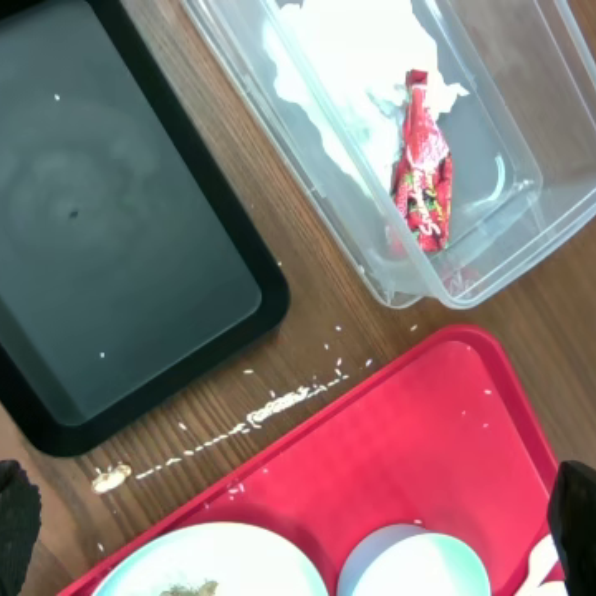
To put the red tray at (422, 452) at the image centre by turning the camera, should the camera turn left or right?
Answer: Right
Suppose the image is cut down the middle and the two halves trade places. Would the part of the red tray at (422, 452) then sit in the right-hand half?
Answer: No
